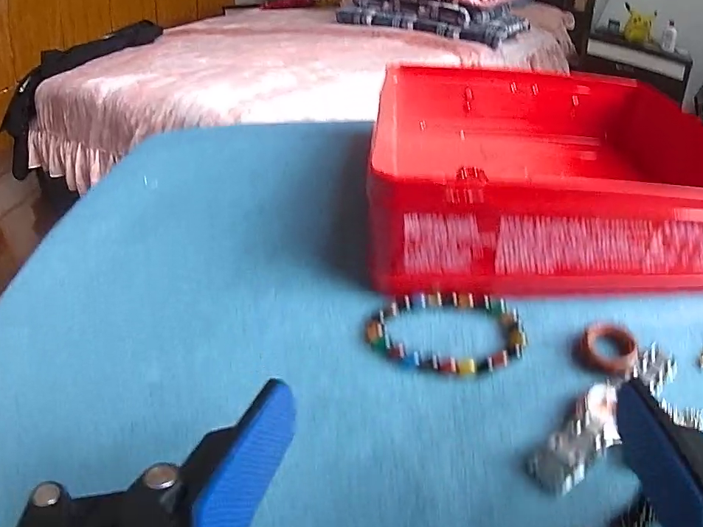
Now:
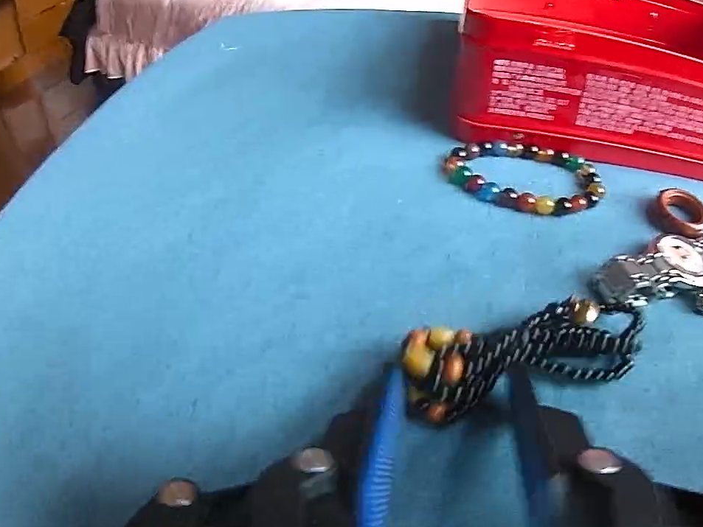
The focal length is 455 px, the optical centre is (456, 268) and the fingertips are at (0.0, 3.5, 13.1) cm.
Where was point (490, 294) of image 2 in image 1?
[418, 481]
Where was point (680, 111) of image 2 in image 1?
[601, 237]
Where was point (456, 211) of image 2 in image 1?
[380, 385]
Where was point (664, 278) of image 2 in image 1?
[595, 447]
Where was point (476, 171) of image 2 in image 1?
[396, 335]
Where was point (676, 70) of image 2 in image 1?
[593, 201]
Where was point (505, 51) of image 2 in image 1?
[414, 209]
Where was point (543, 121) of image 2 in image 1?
[460, 273]
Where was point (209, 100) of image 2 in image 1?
[135, 255]
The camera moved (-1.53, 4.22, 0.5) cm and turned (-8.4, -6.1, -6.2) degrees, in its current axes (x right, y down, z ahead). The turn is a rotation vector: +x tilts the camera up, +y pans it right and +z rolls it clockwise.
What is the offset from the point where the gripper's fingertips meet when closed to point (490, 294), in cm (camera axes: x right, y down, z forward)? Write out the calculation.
In image 1: (418, 481)
Lens distortion: too large to triangulate
Estimated depth ~ 15.6 cm
Right of the camera = (x - centre x) * depth / focal length = (490 - 456) * 15.6 / 455 = 1.2 cm
Down from the camera = (y - centre y) * depth / focal length = (294 - 268) * 15.6 / 455 = 0.9 cm
Offset = (right, down, depth) - fingertips = (1.2, 0.9, 15.6) - (0.0, 3.5, 13.1) = (1.2, -2.6, 2.5) cm
Is that point where the fingertips would close? no
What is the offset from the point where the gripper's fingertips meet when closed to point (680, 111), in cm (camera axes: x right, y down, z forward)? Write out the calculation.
In image 1: (601, 237)
Lens distortion: too large to triangulate
Estimated depth ~ 19.6 cm
Right of the camera ~ 11.1 cm
Down from the camera ~ -7.8 cm
Offset = (right, down, depth) - fingertips = (11.1, -7.8, 19.6) - (0.0, 3.5, 13.1) = (11.1, -11.3, 6.5) cm
Is that point where the fingertips would close? no
